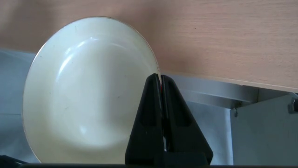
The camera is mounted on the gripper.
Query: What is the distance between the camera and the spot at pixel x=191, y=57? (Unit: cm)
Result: 22.4
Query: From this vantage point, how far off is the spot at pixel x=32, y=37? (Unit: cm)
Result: 36.0
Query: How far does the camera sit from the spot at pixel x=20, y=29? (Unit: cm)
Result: 37.7
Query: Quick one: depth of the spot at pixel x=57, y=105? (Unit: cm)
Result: 19.2
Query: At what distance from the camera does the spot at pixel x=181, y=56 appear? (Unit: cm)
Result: 22.9
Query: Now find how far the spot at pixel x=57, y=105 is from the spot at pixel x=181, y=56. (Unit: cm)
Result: 18.1
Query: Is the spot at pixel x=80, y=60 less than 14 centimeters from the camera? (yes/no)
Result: No
